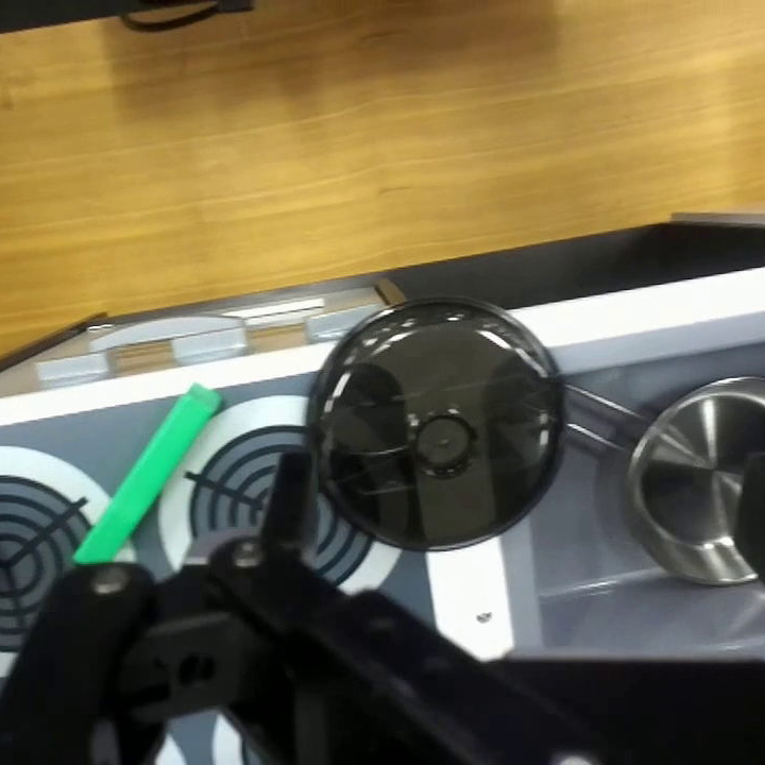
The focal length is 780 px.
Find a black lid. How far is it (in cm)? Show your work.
Position in the image: (436, 415)
Edge pixels: (308, 424), (563, 424)
Size in the image = 563 - 308 = 255 px
True size ≈ 11.6 cm
Distance = focal length * true size / size in the image = 780 * 11.6 / 255 = 35.5 cm
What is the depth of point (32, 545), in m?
0.371
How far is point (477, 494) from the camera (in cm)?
36.0
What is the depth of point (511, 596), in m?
0.388
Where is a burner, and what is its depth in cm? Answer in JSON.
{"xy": [233, 481], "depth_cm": 36.9}
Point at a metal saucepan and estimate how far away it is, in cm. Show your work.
Position in the image: (743, 418)
Edge pixels: (701, 388), (712, 583)
Size in the image = sqrt((712 - 701)^2 + (583 - 388)^2) = 195 px
True size ≈ 11.6 cm
Distance = focal length * true size / size in the image = 780 * 11.6 / 195 = 46.4 cm
